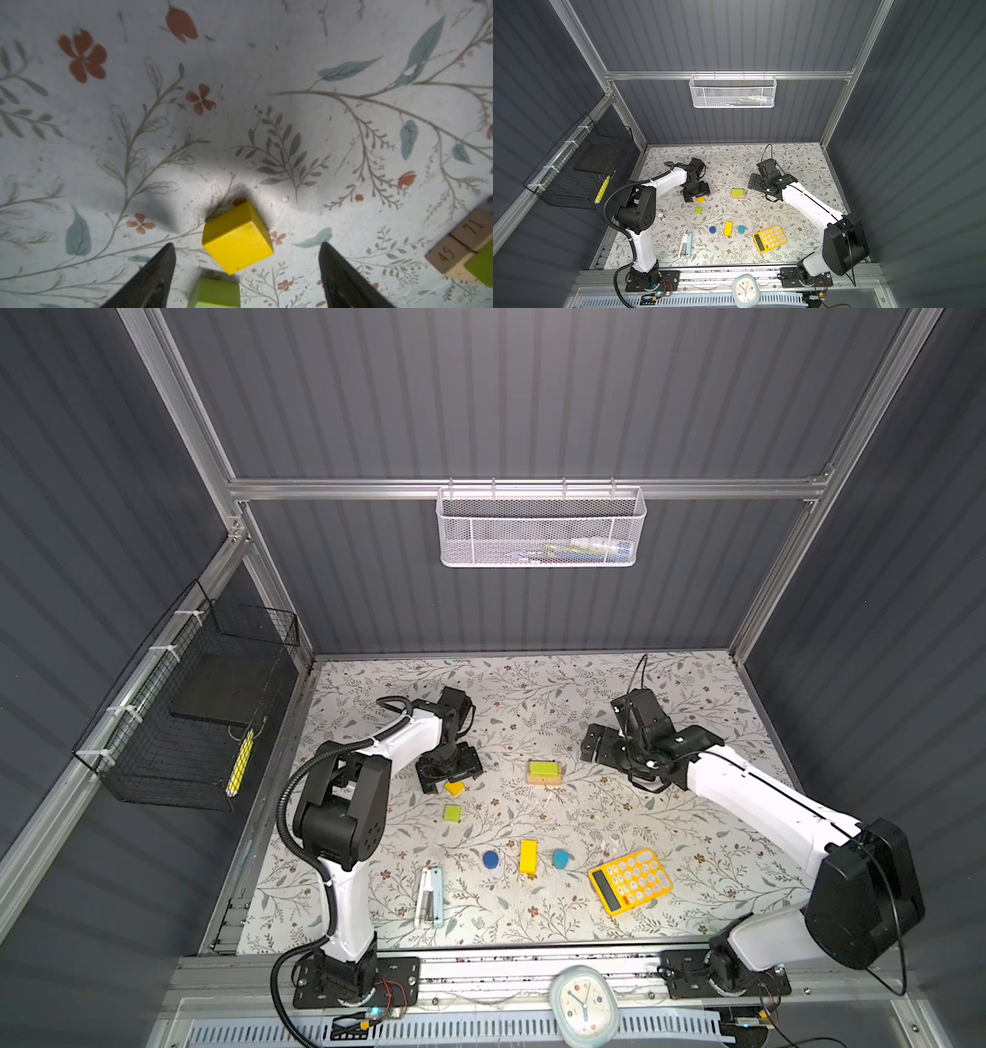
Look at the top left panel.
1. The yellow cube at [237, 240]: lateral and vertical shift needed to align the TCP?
0.2 inches left, 0.3 inches up.
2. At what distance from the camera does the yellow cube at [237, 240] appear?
3.6 inches.
